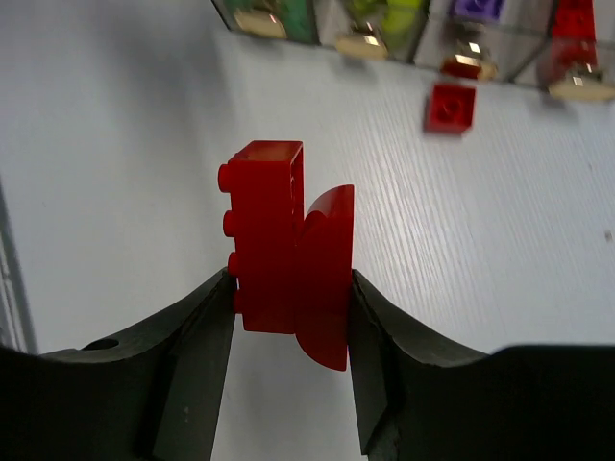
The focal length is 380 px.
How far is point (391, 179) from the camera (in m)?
0.305
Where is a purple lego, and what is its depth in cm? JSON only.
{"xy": [485, 13], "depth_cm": 26.3}
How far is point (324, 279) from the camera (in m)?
0.126
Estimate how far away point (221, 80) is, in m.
0.323
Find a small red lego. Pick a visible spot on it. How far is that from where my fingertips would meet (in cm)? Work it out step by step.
Where the fingertips would meet: at (291, 278), depth ≈ 14.9 cm
Small red lego: at (452, 103), depth ≈ 28.5 cm
Forward = object depth − fingertip depth = 28.5 − 14.9 = 13.6 cm
Right of the fingertips ≈ 11.6 cm
Down from the fingertips ≈ -11.8 cm
Distance = √(forward² + right² + down²) = √(13.6² + 11.6² + (-11.8)²) = 21.4 cm
